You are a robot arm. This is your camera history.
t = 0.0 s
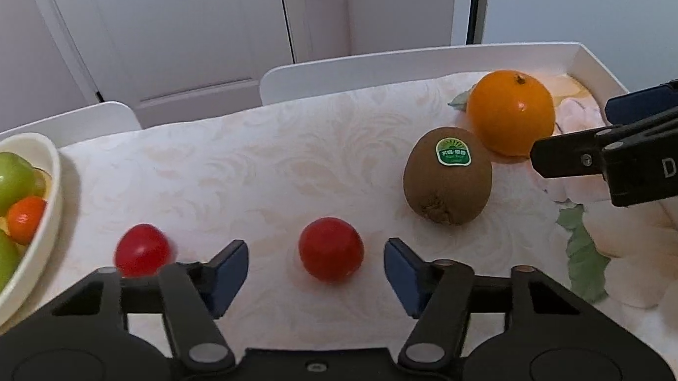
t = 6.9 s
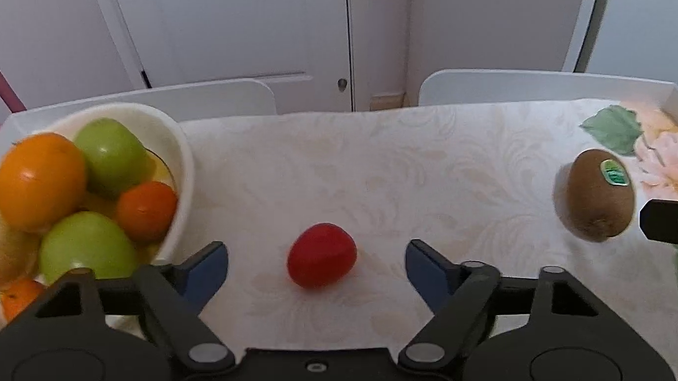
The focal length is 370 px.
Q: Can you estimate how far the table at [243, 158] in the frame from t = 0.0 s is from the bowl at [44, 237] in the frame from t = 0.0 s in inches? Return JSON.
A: {"estimate_in": 5.8}
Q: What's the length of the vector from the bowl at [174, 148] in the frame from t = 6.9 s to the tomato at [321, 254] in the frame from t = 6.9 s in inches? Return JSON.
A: {"estimate_in": 4.8}
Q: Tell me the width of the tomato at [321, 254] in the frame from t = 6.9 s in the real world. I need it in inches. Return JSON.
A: {"estimate_in": 1.4}
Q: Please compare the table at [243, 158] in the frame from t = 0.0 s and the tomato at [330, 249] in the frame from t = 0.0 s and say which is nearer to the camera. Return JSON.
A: {"estimate": "tomato"}
